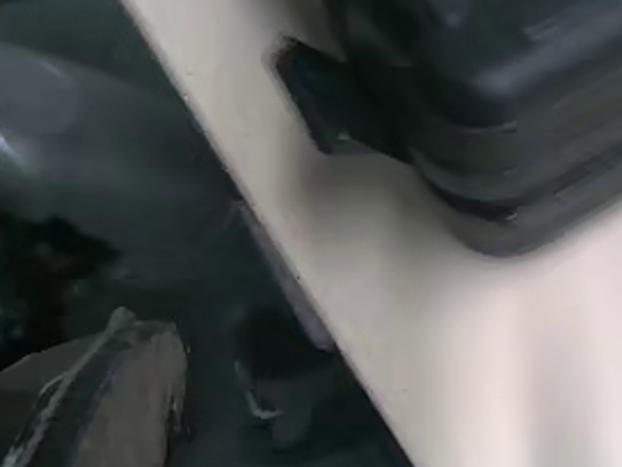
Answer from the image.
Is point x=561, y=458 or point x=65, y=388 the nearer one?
Point x=65, y=388
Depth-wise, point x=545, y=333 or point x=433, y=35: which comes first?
Point x=433, y=35
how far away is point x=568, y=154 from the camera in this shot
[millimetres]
163 mm
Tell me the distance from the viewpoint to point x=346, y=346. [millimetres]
200 mm
